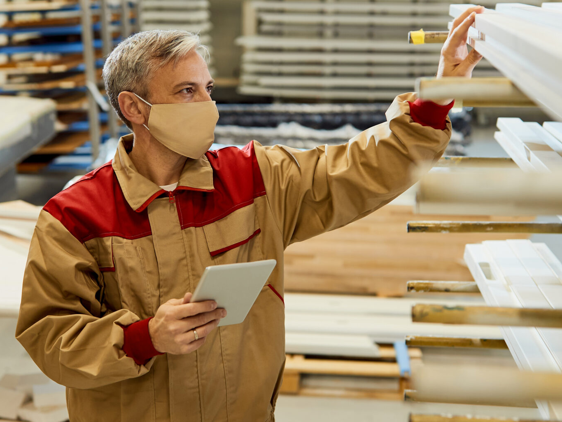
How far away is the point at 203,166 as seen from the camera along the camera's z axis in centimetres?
185

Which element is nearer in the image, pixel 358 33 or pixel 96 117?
pixel 96 117

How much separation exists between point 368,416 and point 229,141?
2999 mm

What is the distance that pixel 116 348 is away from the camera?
1587 mm

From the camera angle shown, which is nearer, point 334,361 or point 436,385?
point 436,385

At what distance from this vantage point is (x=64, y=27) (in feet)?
19.9

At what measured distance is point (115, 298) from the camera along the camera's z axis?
5.89ft

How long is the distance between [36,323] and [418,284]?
0.90m

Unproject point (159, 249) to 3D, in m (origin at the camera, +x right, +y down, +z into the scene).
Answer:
(-0.30, 0.10, 1.74)

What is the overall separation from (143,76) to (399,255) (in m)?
2.79

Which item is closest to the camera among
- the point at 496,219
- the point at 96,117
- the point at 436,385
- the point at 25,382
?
the point at 436,385

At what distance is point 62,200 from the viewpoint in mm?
1722

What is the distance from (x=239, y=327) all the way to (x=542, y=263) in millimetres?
776

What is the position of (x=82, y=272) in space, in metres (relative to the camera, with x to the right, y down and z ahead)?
(-0.49, 0.15, 1.69)

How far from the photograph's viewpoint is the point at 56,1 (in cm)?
622

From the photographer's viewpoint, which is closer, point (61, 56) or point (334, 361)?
point (334, 361)

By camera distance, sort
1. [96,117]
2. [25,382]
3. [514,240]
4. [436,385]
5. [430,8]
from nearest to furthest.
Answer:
1. [436,385]
2. [514,240]
3. [25,382]
4. [96,117]
5. [430,8]

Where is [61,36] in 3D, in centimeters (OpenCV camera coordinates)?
(-221, -176, 689)

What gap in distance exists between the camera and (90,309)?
1747mm

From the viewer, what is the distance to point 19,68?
6.12 metres

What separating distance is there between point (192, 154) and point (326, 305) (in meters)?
2.34

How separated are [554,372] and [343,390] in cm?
308

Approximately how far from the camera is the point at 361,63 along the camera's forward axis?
7839 millimetres
